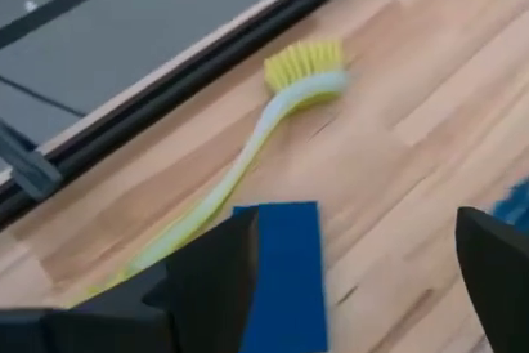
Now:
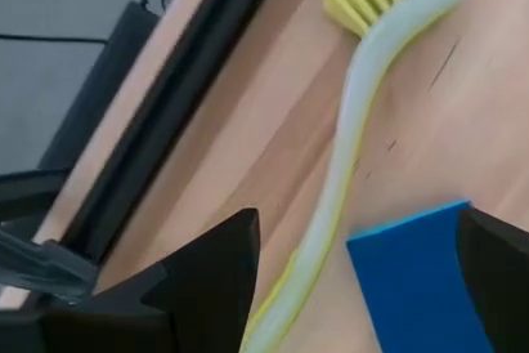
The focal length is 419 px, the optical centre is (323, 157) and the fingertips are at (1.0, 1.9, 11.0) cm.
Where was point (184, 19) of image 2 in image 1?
[179, 62]
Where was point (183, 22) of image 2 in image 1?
[177, 63]
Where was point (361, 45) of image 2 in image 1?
[274, 97]
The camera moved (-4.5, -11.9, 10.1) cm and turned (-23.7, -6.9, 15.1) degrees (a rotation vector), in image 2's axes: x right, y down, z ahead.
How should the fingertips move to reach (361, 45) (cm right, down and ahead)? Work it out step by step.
Match in image 1: (274, 97)
Lens distortion: small
Corrected for the turn = (274, 97) rotated by (23.7, 6.9, -15.1) degrees = (280, -88)
Shift in y = -88 - 45 = -133 px
Pixels from centre = -88 - 157 = -245 px
Depth = (focal length × move down - pixels from centre × move ahead) / shift = (419 × (-11.9) - (-245) × 10.1) / (-133) = (-4986.1 - (-2474.5)) / (-133) = -2511.6 / (-133) = 18.9 cm
Right of the camera = (x - centre x) × depth / focal length = (361 - 323) × 18.9 / 419 = 1.7 cm
Down from the camera = (y - centre y) × depth / focal length = (45 - 157) × 18.9 / 419 = -5.1 cm
Offset = (right, down, depth) - fingertips = (1.7, -5.1, 18.9) - (1.0, 1.9, 11.0) = (0.7, -7.0, 7.9) cm
If I closed now, would that point be between the fingertips? no
